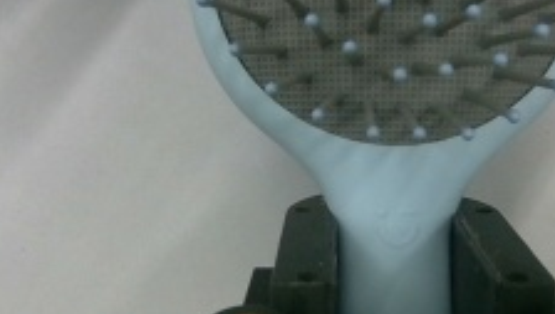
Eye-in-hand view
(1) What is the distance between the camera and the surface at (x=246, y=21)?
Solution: ~8.7 centimeters
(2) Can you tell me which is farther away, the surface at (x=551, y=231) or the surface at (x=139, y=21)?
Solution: The surface at (x=139, y=21)
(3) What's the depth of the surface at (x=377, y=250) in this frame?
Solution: ~8.6 centimeters
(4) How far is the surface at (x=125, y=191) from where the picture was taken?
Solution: ~15.5 centimeters
